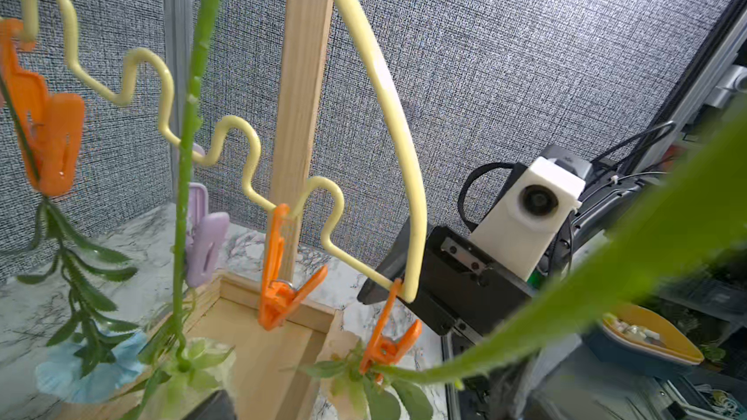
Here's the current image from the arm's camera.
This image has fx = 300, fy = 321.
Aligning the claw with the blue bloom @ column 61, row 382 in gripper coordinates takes 213 mm left and 86 mm down.
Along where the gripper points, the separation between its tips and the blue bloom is 75 mm.
